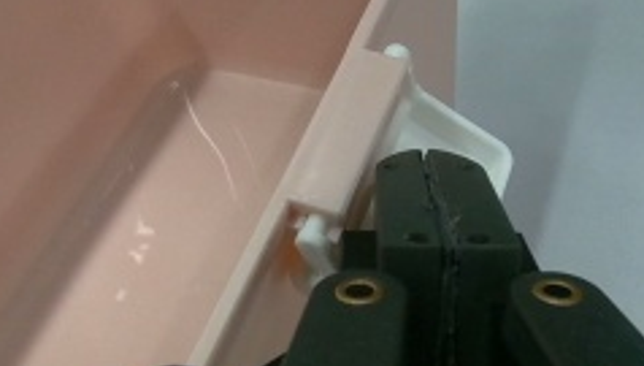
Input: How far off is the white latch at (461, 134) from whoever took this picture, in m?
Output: 0.107 meters
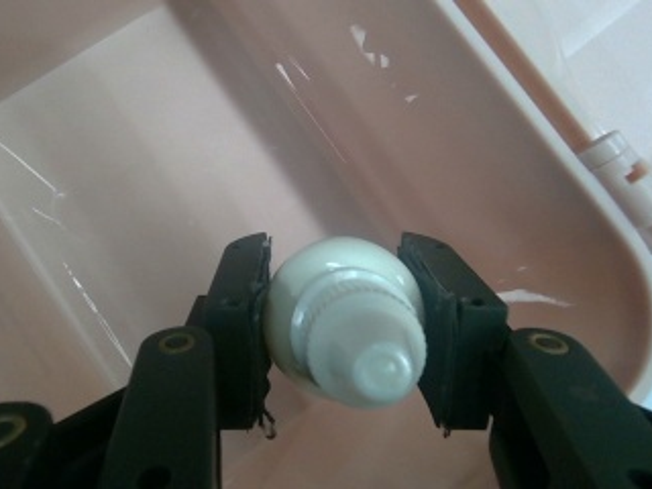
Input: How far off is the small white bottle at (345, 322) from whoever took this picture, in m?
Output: 0.073 meters
